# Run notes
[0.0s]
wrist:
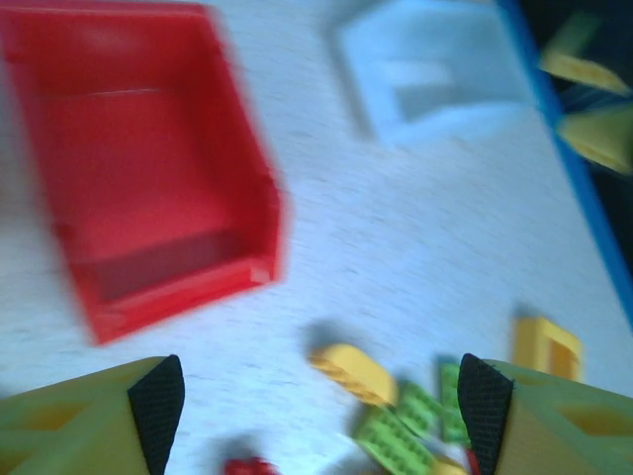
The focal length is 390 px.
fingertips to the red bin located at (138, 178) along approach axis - 18.8 centimeters.
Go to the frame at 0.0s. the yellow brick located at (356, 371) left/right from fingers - Right by 2.5 centimeters.
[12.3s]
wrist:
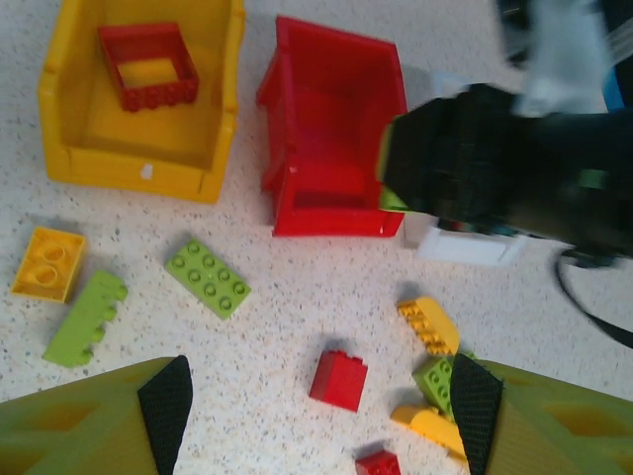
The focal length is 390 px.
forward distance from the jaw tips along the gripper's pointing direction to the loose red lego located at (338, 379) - 15.6 centimeters.
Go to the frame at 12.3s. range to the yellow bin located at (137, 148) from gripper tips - 29.6 centimeters.
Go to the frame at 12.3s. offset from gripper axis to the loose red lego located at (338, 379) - Right by 1.4 centimeters and down by 16.9 centimeters.
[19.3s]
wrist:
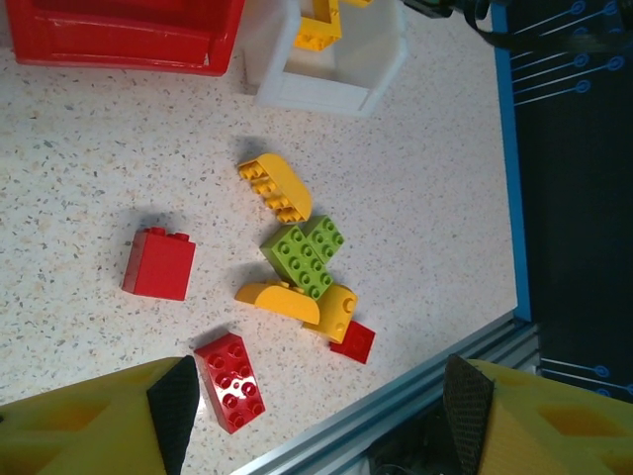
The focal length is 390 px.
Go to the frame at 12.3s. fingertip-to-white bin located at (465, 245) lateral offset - Right by 14.1 centimeters.
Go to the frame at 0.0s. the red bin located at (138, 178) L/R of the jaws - Left.
